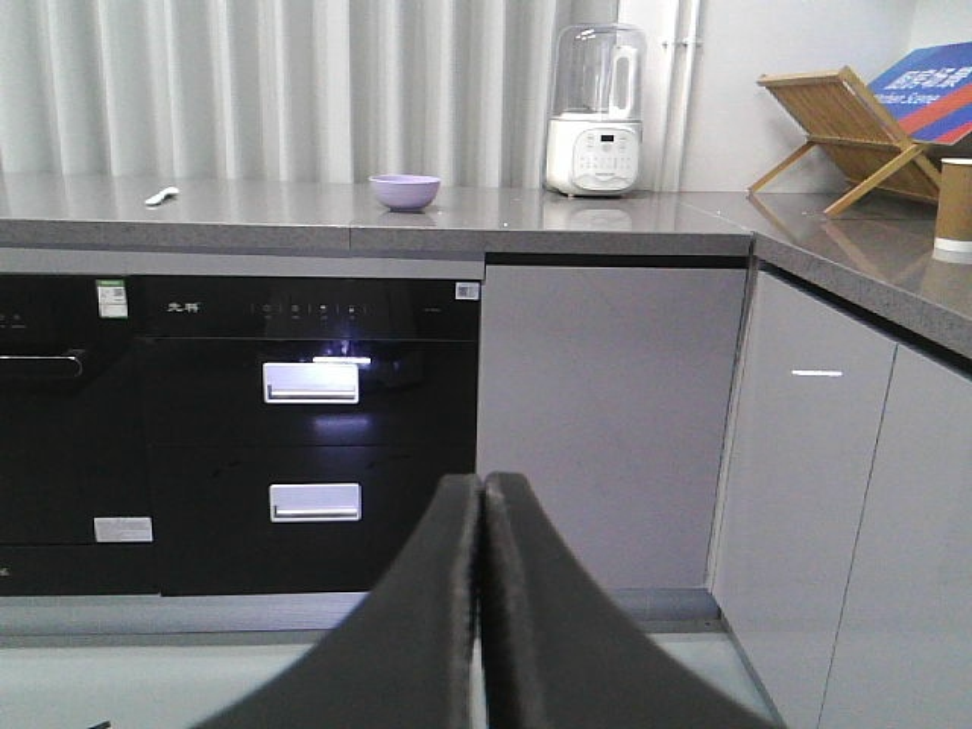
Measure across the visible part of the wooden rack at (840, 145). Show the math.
Actual span ~ 25.6 cm
Endpoints: (832, 70), (847, 207)
Span in pixels = sqrt((847 - 832)**2 + (207 - 70)**2) = 138 px
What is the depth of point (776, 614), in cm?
124.3
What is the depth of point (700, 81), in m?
1.84
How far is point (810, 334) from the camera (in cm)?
113.3
